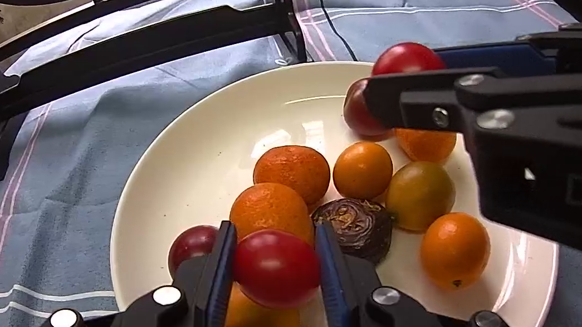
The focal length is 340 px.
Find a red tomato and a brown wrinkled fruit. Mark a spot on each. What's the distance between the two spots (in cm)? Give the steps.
Red tomato: at (278, 267), depth ≈ 10.1 cm
Brown wrinkled fruit: at (355, 228), depth ≈ 16.4 cm
Difference in the image plane ≈ 3.9 cm
Depth difference = 16.4 - 10.1 = 6.3 cm
Distance = sqrt(difference in the image plane^2 + depth difference^2) = sqrt(3.9^2 + 6.3^2) = 7.4 cm
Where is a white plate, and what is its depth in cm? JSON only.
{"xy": [190, 159], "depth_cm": 23.2}
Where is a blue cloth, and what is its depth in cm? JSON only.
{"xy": [2, 228], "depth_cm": 22.2}
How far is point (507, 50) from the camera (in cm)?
9.6
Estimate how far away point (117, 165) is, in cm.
26.4
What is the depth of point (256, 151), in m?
0.245
